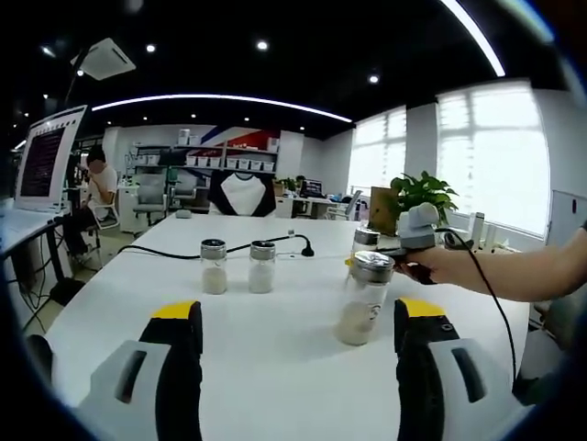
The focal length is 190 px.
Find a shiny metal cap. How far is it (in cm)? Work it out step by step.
Location: (261, 248)
Opposite edges: (250, 250), (274, 250)
Size in the image = 274 - 250 = 24 px
Actual size ≈ 4.0 cm
Distance = focal length · actual size / size in the image = 190 · 4.0 / 24 = 31.7 cm
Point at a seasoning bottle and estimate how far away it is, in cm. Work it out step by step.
Location: (261, 270)
Opposite edges: (250, 266), (274, 267)
Size in the image = √((274 - 250)² + (267 - 266)²) = 24 px
Actual size ≈ 4.1 cm
Distance = focal length · actual size / size in the image = 190 · 4.1 / 24 = 32.5 cm
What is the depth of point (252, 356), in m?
0.18
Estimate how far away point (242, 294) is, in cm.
30.7
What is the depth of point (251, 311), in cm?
26.3
